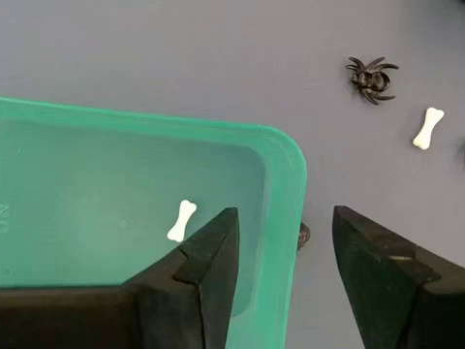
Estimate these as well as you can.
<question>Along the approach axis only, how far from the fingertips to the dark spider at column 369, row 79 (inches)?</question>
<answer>3.9 inches</answer>
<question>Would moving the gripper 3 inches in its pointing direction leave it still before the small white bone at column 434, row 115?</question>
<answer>yep</answer>
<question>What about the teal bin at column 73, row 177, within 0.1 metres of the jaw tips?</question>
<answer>nope</answer>
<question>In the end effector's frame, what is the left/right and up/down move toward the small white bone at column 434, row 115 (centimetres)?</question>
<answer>9.7 centimetres to the right, then 2.3 centimetres up</answer>
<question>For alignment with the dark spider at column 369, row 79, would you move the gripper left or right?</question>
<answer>right</answer>
